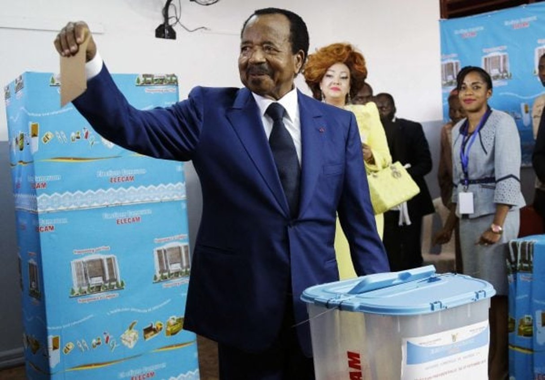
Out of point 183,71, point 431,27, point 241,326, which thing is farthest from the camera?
point 431,27

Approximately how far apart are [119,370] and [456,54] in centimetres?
353

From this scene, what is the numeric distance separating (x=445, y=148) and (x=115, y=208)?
2789 mm

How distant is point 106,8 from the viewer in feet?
15.2

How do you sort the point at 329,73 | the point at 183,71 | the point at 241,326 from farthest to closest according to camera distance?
1. the point at 183,71
2. the point at 329,73
3. the point at 241,326

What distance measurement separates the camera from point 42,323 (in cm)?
329

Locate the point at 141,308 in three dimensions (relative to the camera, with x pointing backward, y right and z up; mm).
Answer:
(-3467, -682, -618)

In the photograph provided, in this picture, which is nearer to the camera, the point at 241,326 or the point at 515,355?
the point at 241,326

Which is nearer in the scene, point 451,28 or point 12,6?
point 12,6

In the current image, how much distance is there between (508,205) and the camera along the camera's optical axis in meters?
3.36

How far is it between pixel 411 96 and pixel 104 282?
12.0 feet

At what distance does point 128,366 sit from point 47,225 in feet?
2.79

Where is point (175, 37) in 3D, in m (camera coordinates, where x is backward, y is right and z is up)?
(-4.91, -0.72, 1.12)

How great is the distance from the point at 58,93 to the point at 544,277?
8.12 ft

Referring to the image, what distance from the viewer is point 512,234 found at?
3.43 m

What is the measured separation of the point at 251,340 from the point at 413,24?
4.90m

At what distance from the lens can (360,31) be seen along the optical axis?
606cm

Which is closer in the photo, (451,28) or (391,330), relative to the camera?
(391,330)

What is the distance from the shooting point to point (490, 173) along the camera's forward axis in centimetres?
346

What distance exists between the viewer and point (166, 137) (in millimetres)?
1604

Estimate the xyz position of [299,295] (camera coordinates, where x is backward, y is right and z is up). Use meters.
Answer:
(-1.62, 0.07, -0.26)

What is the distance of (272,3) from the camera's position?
5605mm

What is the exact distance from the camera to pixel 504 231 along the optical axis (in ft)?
11.2
